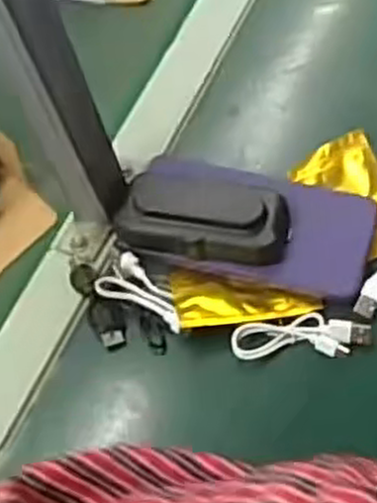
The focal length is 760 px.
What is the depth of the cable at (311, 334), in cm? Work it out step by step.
Endpoints: (230, 340), (372, 332)
Physical size ≈ 9.0 cm
Size in the image = √((372 - 230)² + (340 - 332)²) = 142 px
Distance = focal length × physical size / size in the image = 760 × 9.0 / 142 = 48.2 cm
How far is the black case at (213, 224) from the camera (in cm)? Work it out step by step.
Endpoints: (119, 211), (290, 227)
Physical size ≈ 11.2 cm
Size in the image = √((290 - 119)² + (227 - 211)²) = 172 px
Distance = focal length × physical size / size in the image = 760 × 11.2 / 172 = 49.5 cm
